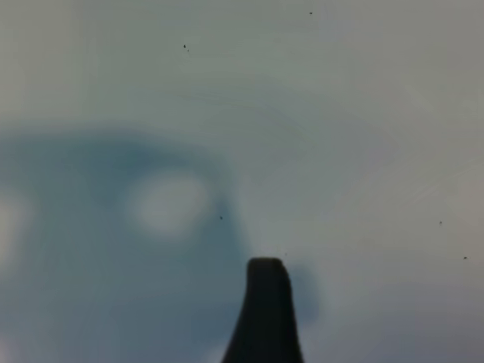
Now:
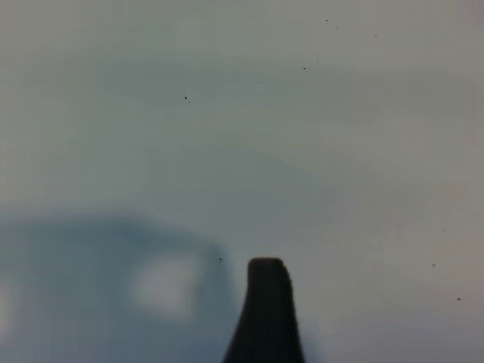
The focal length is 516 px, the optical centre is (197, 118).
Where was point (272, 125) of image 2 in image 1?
[273, 89]
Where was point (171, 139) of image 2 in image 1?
[167, 105]
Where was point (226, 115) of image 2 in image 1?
[225, 79]
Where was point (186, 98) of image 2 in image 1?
[183, 61]
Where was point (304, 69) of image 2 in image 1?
[308, 29]
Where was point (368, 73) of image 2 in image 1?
[376, 32]
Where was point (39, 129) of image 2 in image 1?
[28, 95]
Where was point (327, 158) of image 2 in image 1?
[330, 124]
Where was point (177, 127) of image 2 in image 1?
[173, 92]
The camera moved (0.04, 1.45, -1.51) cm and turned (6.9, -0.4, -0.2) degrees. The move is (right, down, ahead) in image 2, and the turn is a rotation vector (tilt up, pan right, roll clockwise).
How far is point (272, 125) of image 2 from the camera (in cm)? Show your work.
In image 1: (273, 89)
Lens distortion: small
Corrected for the turn = (273, 89) rotated by (-6.9, 0.4, 0.2) degrees = (277, 151)
Disparity in y = 151 − 125 = 26 px
Pixels from centre = 151 − 118 = 33 px
Depth = (focal length × move down − pixels from centre × move ahead) / disparity = (516 × 1.45 − 33 × (-1.51)) / 26 = (748.2 − (-49.83)) / 26 = 798.03 / 26 = 30.7 cm
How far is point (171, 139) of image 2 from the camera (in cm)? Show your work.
In image 1: (167, 105)
Lens distortion: small
Corrected for the turn = (167, 105) rotated by (-6.9, 0.4, 0.2) degrees = (170, 167)
Disparity in y = 167 − 139 = 28 px
Pixels from centre = 167 − 118 = 49 px
Depth = (focal length × move down − pixels from centre × move ahead) / disparity = (516 × 1.45 − 49 × (-1.51)) / 28 = (748.2 − (-73.99)) / 28 = 822.19 / 28 = 29.4 cm
